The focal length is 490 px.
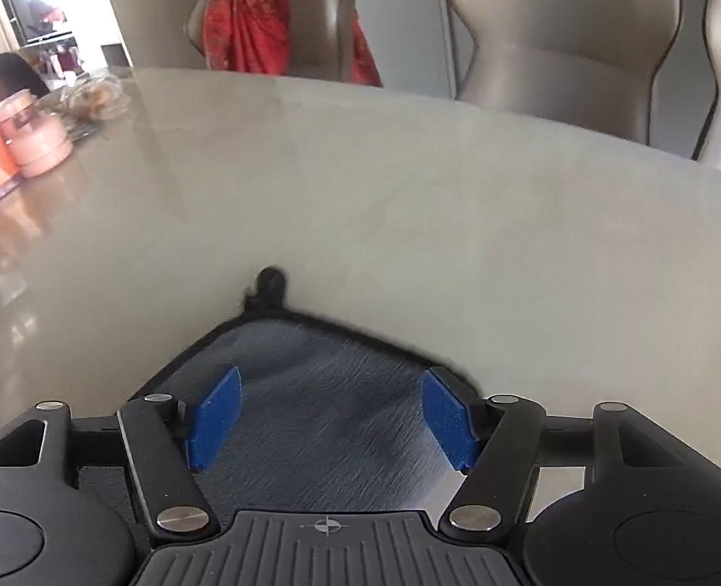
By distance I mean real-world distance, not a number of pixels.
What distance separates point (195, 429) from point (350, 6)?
2.906ft

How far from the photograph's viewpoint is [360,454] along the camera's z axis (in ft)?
0.614

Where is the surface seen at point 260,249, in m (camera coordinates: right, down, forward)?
(-0.067, -0.029, 0.328)

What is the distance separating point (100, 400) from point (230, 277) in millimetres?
116

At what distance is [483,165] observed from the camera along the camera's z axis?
35.4cm

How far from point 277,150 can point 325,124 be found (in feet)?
0.184

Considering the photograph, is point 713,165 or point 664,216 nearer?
point 664,216

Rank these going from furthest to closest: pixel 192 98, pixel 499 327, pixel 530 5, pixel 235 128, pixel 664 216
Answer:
pixel 530 5 → pixel 192 98 → pixel 235 128 → pixel 664 216 → pixel 499 327

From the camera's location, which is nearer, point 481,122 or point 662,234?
point 662,234

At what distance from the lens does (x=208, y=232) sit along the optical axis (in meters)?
0.354

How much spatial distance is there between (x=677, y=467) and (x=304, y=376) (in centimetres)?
17.1

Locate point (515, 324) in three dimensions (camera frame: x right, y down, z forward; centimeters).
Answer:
(8.0, 1.7, 24.7)

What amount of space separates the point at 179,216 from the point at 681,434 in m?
0.373

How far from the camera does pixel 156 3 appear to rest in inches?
91.29

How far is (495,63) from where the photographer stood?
0.865m

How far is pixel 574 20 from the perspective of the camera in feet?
2.357

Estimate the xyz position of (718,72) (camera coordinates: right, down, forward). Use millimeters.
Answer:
(601, -348, 596)

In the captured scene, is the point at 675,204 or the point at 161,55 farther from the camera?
the point at 161,55

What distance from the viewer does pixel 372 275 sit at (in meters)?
0.292

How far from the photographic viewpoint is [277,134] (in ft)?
1.482

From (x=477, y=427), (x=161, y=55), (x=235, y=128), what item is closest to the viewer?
(x=477, y=427)

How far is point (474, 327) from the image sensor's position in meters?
0.250

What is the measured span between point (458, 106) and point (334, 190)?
161 mm
